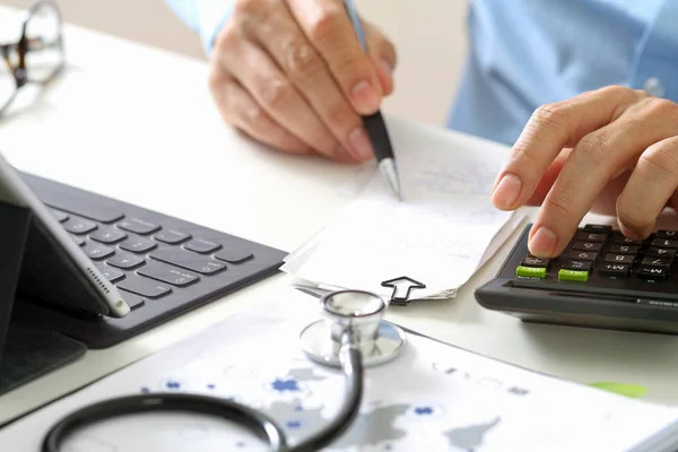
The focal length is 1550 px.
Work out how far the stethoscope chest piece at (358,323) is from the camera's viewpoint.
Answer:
68.2 cm
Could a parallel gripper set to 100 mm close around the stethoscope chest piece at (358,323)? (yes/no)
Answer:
yes
